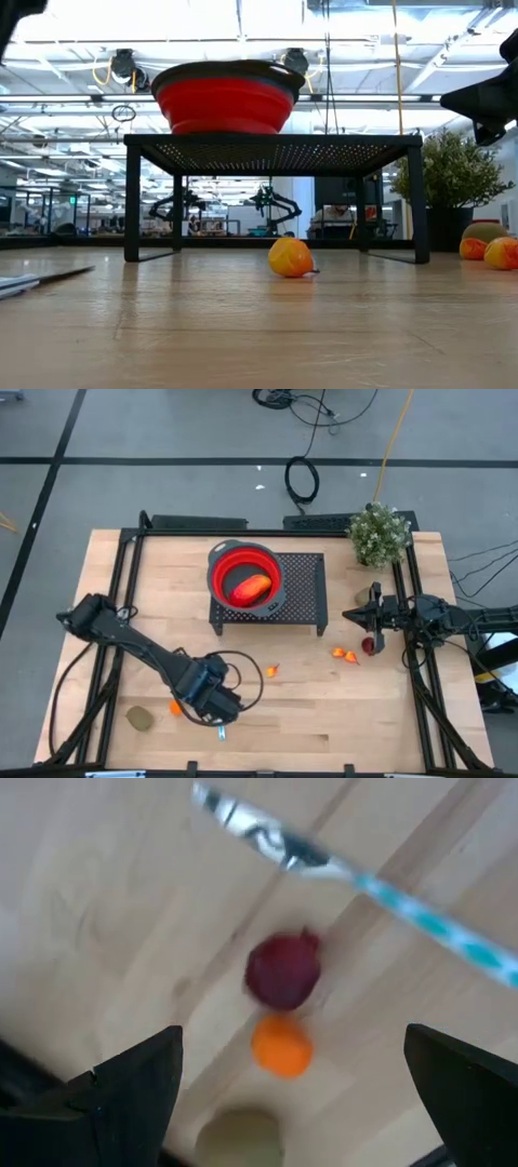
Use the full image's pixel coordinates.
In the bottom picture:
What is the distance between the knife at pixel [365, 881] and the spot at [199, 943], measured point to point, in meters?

Around 0.121 m.

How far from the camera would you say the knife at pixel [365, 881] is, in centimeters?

Around 21.5 cm.

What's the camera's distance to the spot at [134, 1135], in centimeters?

Around 7.4 cm.

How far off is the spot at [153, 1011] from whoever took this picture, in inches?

Around 11.3 in.

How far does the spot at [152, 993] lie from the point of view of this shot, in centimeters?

Around 28.1 cm.

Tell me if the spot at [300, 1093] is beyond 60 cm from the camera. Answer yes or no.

No.

